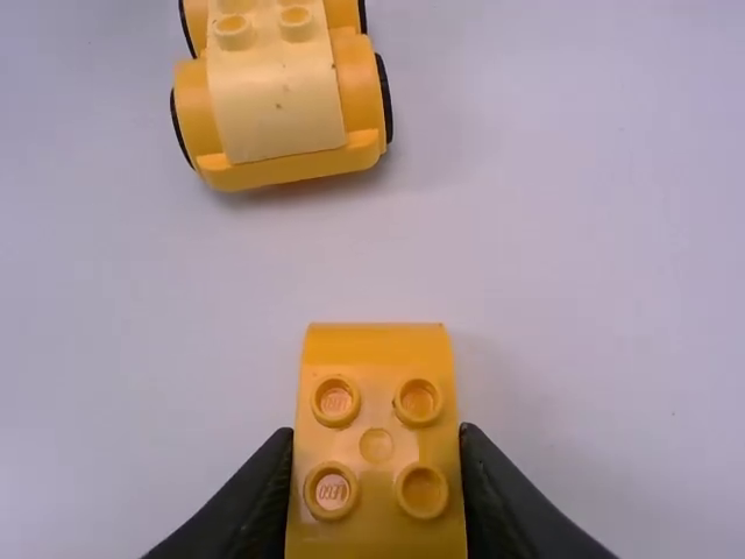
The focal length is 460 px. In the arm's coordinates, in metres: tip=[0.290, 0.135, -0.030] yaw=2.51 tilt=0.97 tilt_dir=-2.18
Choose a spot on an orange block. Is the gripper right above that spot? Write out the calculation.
Orange block: at (375, 351)
Where the gripper would land: (377, 452)
Offset right in the image ≈ 0.001 m
Offset up in the image ≈ 0.018 m
Image right, in the arm's axes = (cos(yaw), sin(yaw)) = (cos(2.51), sin(2.51)) = (-0.807, 0.590)
Image up, in the arm's axes = (-sin(yaw), cos(yaw)) = (-0.590, -0.807)
Move = offset right × image right + offset up × image up = 0.001 × (-0.807, 0.590) + 0.018 × (-0.590, -0.807) = (-0.011, -0.014) m
Goal = tip + move = (0.290, 0.135) + (-0.011, -0.014) = (0.279, 0.121) m
Length of the move = √((-0.011)² + (-0.014)²) = 0.018 m
Lined up (within 0.02 m)? 0.018 < 0.02, so yes
